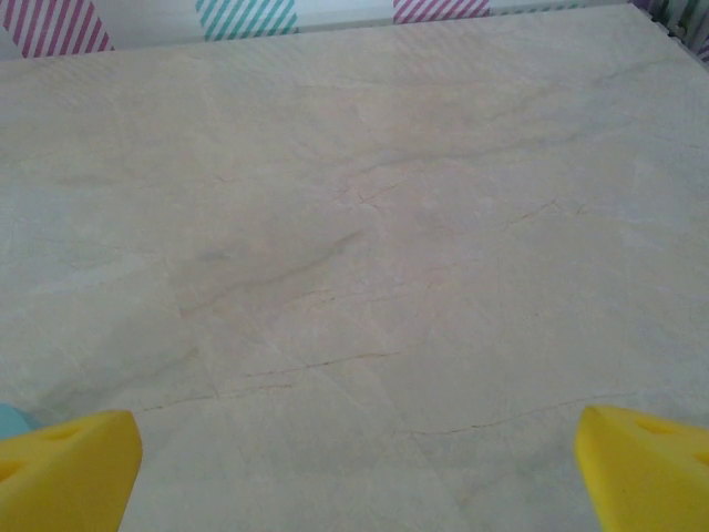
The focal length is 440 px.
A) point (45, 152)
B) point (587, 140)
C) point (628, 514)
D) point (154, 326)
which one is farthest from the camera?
point (45, 152)

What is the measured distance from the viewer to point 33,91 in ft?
1.151

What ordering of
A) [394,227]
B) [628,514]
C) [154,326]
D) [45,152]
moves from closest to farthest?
1. [628,514]
2. [154,326]
3. [394,227]
4. [45,152]

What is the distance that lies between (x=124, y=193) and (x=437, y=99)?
0.211 m

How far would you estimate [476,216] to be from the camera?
0.739 ft

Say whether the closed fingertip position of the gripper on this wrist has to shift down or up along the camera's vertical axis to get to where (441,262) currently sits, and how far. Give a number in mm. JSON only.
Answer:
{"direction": "up", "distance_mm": 38}

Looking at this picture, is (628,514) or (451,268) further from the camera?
(451,268)

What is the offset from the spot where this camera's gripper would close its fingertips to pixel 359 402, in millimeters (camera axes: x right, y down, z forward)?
(2, 17, 75)

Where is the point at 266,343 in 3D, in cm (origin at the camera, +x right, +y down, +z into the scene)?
(-3.6, 3.2, 18.7)

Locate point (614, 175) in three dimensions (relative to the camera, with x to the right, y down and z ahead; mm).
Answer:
(145, -50, 237)

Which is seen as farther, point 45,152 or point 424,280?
point 45,152

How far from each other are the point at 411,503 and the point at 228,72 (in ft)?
1.084

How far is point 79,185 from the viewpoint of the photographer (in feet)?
0.876

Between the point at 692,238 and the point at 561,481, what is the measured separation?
140 millimetres

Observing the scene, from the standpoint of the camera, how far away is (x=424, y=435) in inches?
6.23

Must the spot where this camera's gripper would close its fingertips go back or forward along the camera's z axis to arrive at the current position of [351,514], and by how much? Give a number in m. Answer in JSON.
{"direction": "forward", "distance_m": 0.051}

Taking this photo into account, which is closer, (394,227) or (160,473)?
(160,473)

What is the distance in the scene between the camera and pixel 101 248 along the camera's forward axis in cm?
23.1

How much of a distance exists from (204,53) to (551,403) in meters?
0.373

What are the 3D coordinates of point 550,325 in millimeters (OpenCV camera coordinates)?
(85, 24, 183)

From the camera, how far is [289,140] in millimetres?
280

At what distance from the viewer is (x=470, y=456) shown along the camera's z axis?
0.152m

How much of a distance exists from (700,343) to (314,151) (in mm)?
216

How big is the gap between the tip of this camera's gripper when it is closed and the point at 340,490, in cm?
7.0

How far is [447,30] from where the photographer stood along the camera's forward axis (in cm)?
36.4

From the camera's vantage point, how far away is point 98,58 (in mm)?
382

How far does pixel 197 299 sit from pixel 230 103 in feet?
0.573
